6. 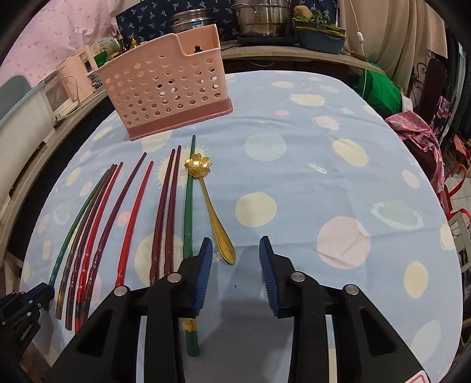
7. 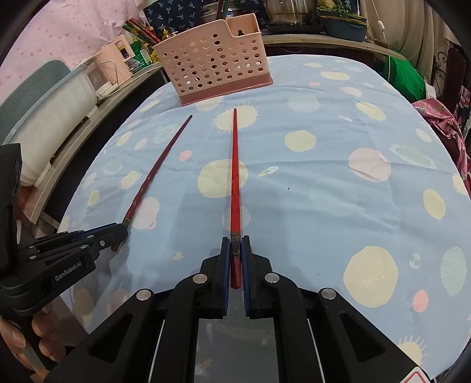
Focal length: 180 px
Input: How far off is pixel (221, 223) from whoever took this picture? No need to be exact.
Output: 154 millimetres from the camera.
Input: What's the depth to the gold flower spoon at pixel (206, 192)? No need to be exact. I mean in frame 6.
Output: Its depth is about 172 millimetres.
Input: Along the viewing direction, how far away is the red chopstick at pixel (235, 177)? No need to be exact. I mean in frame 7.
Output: Depth: 166 millimetres.
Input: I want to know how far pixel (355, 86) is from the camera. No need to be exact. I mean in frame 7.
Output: Maybe 229 millimetres.
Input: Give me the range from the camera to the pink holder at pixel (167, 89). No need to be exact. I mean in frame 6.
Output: Close to 209 millimetres.
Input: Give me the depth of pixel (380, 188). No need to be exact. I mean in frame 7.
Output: 127 millimetres from the camera.
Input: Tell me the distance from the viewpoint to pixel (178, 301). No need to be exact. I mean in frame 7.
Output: It's roughly 61 millimetres from the lens.
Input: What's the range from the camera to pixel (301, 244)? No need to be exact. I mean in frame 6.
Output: Roughly 130 millimetres.
